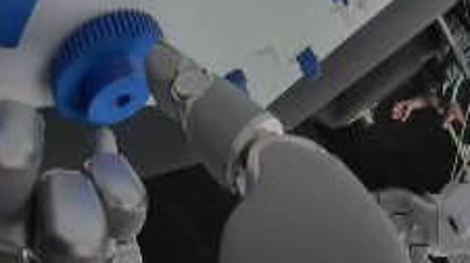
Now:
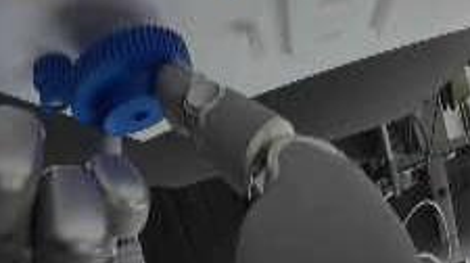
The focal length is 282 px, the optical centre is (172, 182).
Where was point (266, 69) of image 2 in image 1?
[348, 23]
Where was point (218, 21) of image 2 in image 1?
[324, 10]
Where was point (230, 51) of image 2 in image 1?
[328, 23]
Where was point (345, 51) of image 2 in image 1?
out of view
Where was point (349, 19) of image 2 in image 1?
out of view
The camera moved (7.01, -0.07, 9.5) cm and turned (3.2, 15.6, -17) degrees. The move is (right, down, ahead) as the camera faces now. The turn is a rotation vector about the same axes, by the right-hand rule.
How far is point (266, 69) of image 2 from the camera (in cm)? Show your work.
Match in image 1: (348, 23)
Lens distortion: too large to triangulate
Estimated depth: about 20.2 cm
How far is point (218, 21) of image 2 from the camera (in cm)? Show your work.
Match in image 1: (324, 10)
Lens distortion: too large to triangulate
Estimated depth: about 13.9 cm
